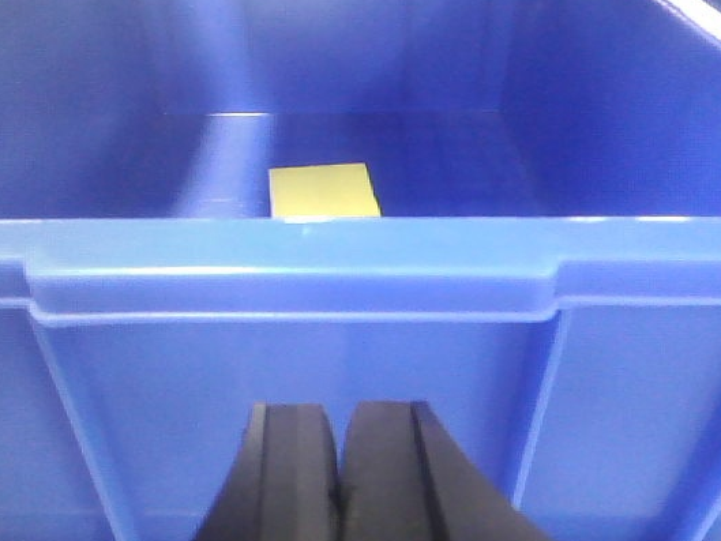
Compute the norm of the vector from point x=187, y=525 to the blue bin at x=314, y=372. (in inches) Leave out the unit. 3.9
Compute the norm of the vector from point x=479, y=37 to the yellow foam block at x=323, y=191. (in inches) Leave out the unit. 9.9
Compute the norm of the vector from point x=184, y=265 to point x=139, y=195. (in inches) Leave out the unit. 14.2
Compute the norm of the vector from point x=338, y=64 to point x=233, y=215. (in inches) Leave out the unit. 7.2
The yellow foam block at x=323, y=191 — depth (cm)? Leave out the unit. 40.0
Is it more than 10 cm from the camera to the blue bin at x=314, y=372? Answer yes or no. yes
